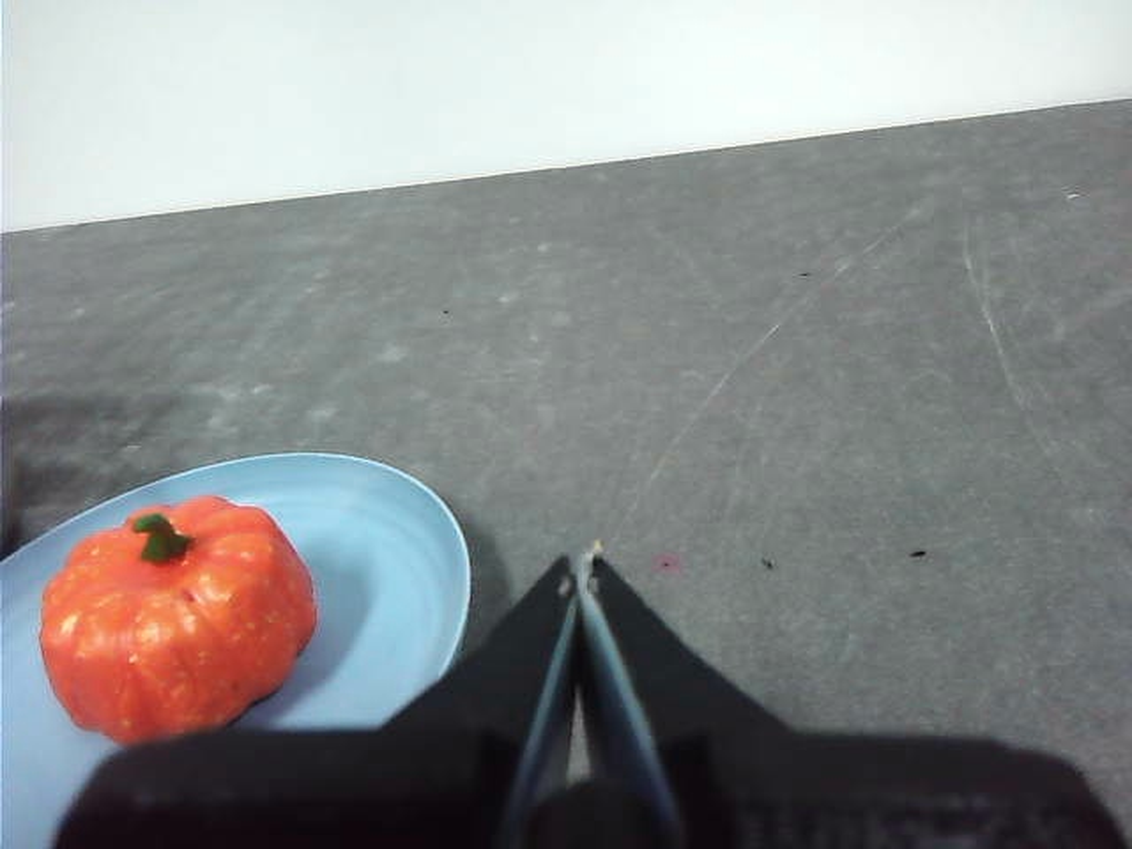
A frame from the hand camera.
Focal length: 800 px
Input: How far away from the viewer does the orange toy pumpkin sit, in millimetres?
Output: 230 millimetres
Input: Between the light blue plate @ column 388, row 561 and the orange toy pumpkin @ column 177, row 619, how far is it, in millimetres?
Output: 92 millimetres
